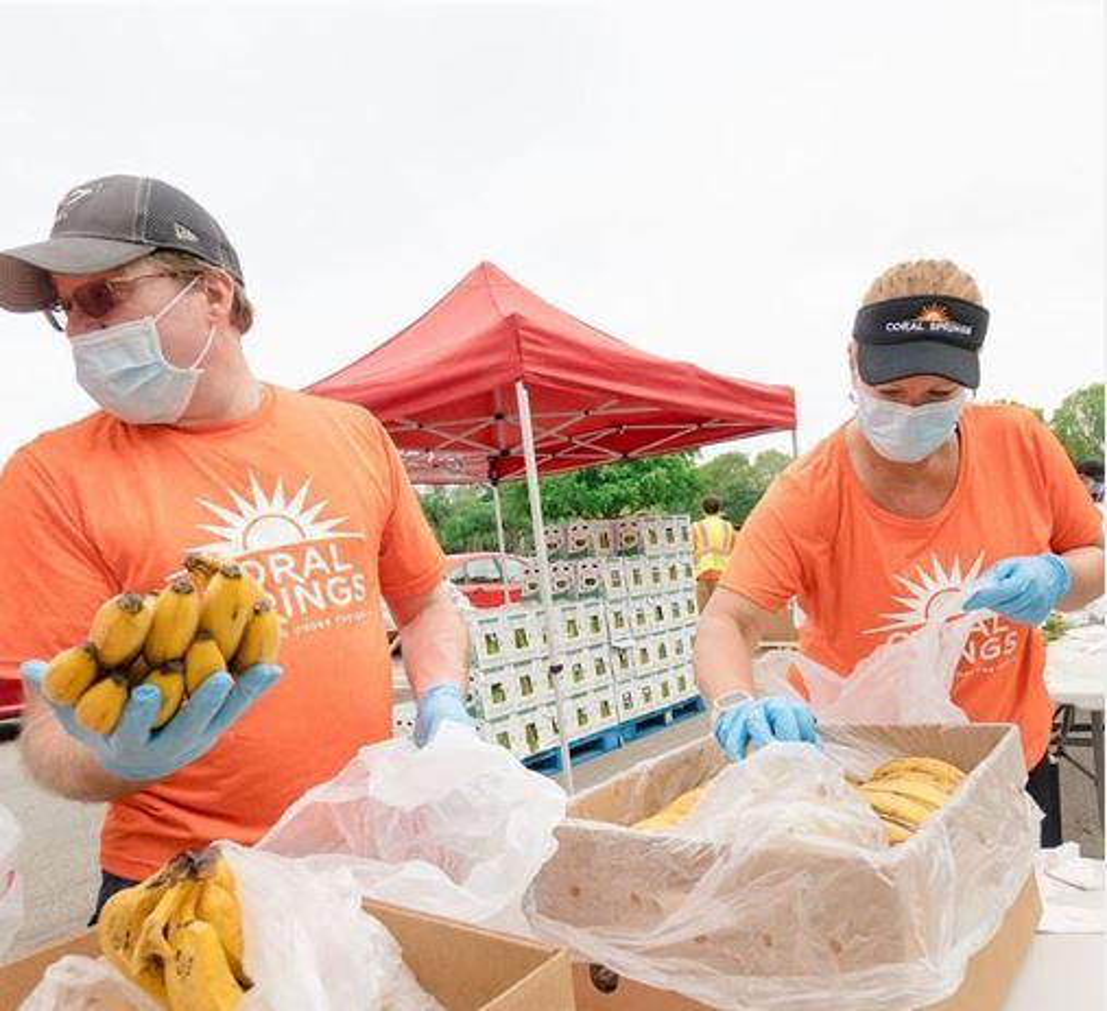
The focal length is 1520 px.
dist the white face mask at (136, 370) to the point at (953, 322)	3 ft
range to the point at (236, 313)	6 ft
range the shirt sleeve at (405, 533) to the blue latex glove at (175, 734)	2 ft
far object the blue latex glove at (175, 734) vs the eyeglasses at (97, 298)	The eyeglasses
